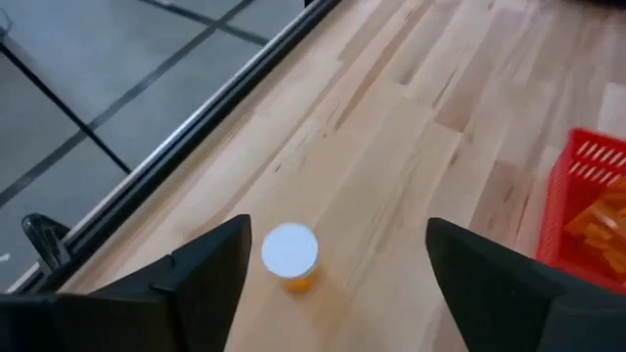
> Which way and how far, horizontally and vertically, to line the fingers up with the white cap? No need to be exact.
Left: 1 inch and down: 3 inches
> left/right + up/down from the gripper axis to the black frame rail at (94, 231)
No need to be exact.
Left: 10 inches; down: 4 inches
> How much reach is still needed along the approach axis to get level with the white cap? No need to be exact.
5 inches
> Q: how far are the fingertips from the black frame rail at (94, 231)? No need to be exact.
13 inches
